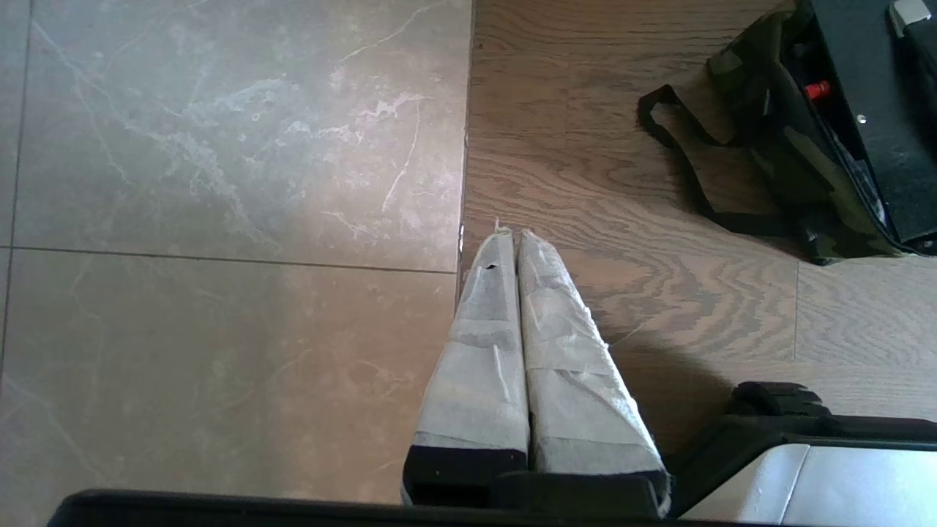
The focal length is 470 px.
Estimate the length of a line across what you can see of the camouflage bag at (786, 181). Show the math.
Actual size ~ 28.7 cm
Edges: (718, 53), (829, 262)
Apparent size = sqrt((829 - 718)**2 + (262 - 53)**2) = 237 px
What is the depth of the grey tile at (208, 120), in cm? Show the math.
Actual size ~ 59.4 cm
Edges: (26, 110), (463, 135)
Apparent size = sqrt((463 - 26)**2 + (135 - 110)**2) = 438 px
Depth = focal length * actual size / apparent size = 470 * 59.4 / 438 = 63.7 cm
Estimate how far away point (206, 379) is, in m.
0.611
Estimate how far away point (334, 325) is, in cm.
60.9
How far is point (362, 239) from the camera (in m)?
0.614
